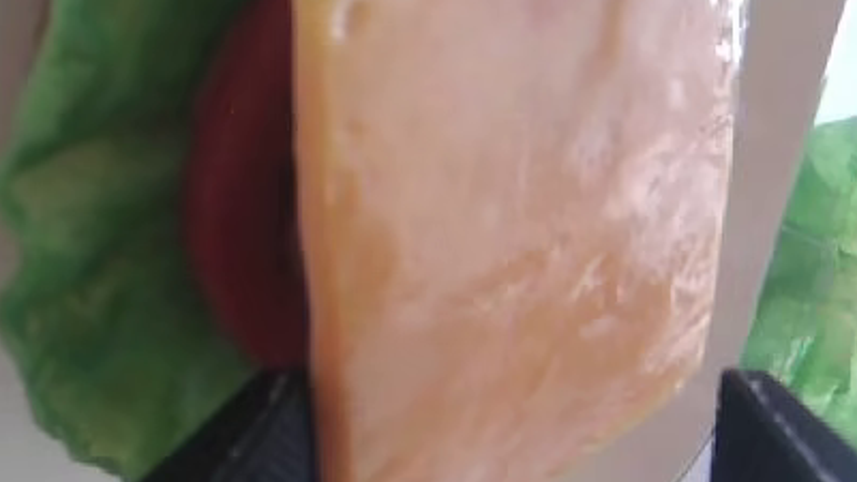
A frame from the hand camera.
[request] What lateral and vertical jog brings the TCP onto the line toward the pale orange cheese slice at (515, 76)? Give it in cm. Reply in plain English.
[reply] Move the gripper 0.0 cm left and 3.7 cm up.
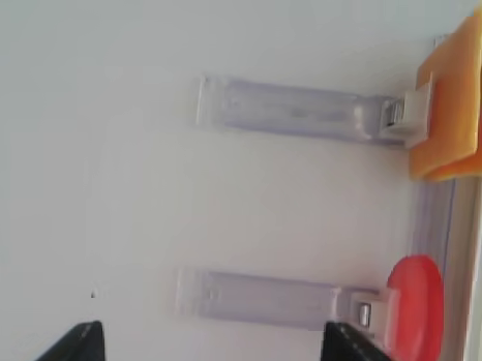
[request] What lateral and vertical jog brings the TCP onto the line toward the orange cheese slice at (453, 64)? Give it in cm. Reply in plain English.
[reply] Move the gripper 14.7 cm right and 4.9 cm up.
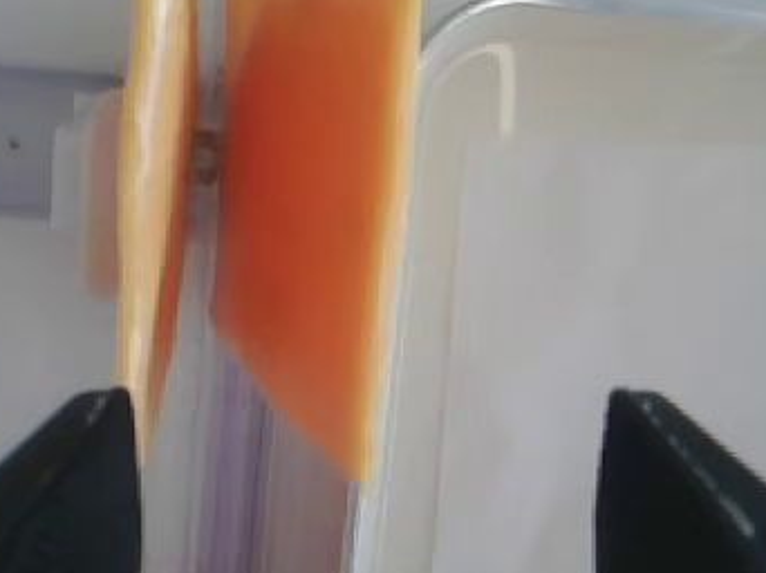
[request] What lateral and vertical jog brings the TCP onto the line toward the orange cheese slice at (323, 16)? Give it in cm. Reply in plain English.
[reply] Move the gripper 0.7 cm left and 2.8 cm up.
